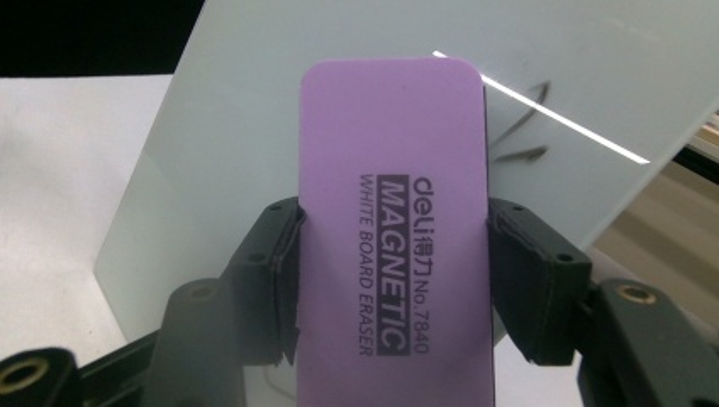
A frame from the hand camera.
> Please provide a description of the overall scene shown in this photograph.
A dark mechanical gripper holds a purple whiteboard eraser with printed lettering in front of the camera. Behind it is a glossy, pale board bearing a few dark marker strokes and a bright reflected line of light. A white surface is visible to the left, with a black area in the upper left corner.
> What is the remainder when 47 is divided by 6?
Five
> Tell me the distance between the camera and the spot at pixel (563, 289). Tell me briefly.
67 millimeters from the camera.
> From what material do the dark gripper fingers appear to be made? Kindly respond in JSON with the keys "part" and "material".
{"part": "gripper fingers", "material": "plastic"}
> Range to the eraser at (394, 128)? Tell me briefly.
It's roughly 88 millimeters from the lens.
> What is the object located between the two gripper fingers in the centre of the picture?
A magnetic whiteboard eraser
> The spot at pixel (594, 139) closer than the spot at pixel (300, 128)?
no
